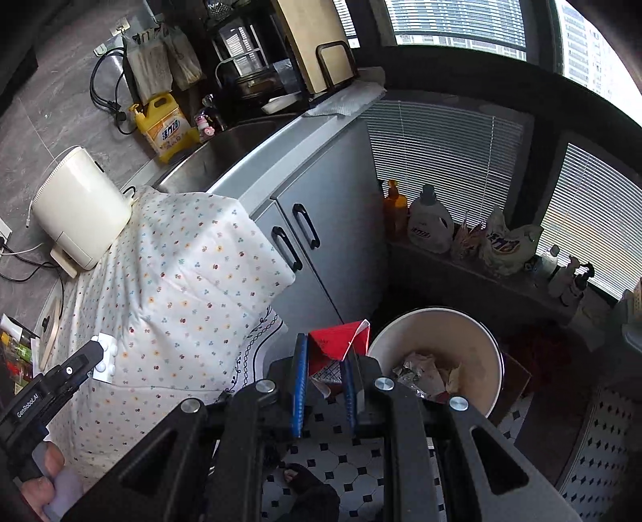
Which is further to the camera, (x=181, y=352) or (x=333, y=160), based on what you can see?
(x=333, y=160)

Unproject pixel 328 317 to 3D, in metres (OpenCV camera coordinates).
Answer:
(0.022, 0.126, 0.727)

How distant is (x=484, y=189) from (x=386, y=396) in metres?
0.77

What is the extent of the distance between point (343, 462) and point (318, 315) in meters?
0.70

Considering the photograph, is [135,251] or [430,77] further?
[430,77]

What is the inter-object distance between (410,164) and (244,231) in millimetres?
618

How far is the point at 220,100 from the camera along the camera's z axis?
535 mm

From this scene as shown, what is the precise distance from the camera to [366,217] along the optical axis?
0.69 m

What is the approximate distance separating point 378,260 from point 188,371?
72.2 cm

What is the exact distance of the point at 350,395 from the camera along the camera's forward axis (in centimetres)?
7.6

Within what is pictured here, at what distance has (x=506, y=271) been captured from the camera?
618mm

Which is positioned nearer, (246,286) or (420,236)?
(246,286)

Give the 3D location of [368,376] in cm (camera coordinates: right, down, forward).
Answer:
(1.8, 3.7, 8.5)

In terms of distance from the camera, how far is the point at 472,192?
635 millimetres

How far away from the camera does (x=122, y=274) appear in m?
0.33

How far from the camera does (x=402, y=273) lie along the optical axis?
0.99m

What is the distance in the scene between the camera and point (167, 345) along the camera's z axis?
28.5cm

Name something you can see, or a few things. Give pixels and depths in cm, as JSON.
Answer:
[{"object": "tiled floor", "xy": [353, 453], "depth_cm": 83.0}, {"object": "bin", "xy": [421, 329], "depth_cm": 44.0}, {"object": "crumpled red wrapper", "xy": [337, 339], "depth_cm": 12.3}]
